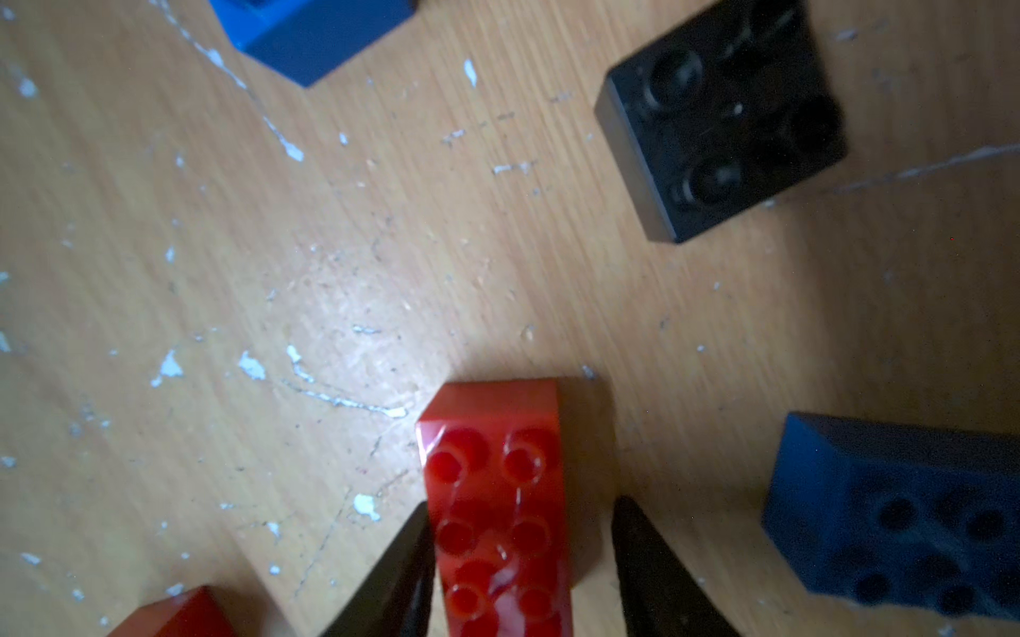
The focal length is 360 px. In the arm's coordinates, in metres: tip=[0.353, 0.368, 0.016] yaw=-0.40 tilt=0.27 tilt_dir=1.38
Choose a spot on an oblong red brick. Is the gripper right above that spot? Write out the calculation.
Oblong red brick: pixel (498, 473)
Where the gripper would land: (518, 519)
Error right in the picture ≈ -0.003 m
Error up in the picture ≈ 0.023 m
Picture right, in the arm's axes = (cos(yaw), sin(yaw)) = (cos(-0.40), sin(-0.40)) = (0.921, -0.389)
Picture up, in the arm's axes = (-sin(yaw), cos(yaw)) = (0.389, 0.921)
Move = error right × picture right + error up × picture up = -0.003 × (0.921, -0.389) + 0.023 × (0.389, 0.921) = (0.006, 0.022) m
Target = tip + move = (0.353, 0.368) + (0.006, 0.022) = (0.359, 0.390) m
Distance to move = √(0.006² + 0.022²) = 0.023 m
Lined up (within 0.02 m)? 0.023 ≥ 0.02, so no
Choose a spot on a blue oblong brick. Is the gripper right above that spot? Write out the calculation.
Blue oblong brick: pixel (893, 513)
Where the gripper would land: (518, 519)
Error right in the picture ≈ 0.079 m
Error up in the picture ≈ 0.017 m
Picture right, in the arm's axes = (cos(yaw), sin(yaw)) = (cos(-0.40), sin(-0.40)) = (0.921, -0.389)
Picture up, in the arm's axes = (-sin(yaw), cos(yaw)) = (0.389, 0.921)
Move = error right × picture right + error up × picture up = 0.079 × (0.921, -0.389) + 0.017 × (0.389, 0.921) = (0.079, -0.015) m
Target = tip + move = (0.353, 0.368) + (0.079, -0.015) = (0.432, 0.353) m
Distance to move = √(0.079² + (-0.015)²) = 0.080 m
Lined up (within 0.02 m)? 0.080 ≥ 0.02, so no
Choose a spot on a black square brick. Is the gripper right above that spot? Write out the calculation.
Black square brick: pixel (718, 120)
Where the gripper would land: (518, 519)
Error right in the picture ≈ 0.034 m
Error up in the picture ≈ 0.087 m
Picture right, in the arm's axes = (cos(yaw), sin(yaw)) = (cos(-0.40), sin(-0.40)) = (0.921, -0.389)
Picture up, in the arm's axes = (-sin(yaw), cos(yaw)) = (0.389, 0.921)
Move = error right × picture right + error up × picture up = 0.034 × (0.921, -0.389) + 0.087 × (0.389, 0.921) = (0.065, 0.067) m
Target = tip + move = (0.353, 0.368) + (0.065, 0.067) = (0.418, 0.435) m
Distance to move = √(0.065² + 0.067²) = 0.093 m
Lined up (within 0.02 m)? 0.093 ≥ 0.02, so no
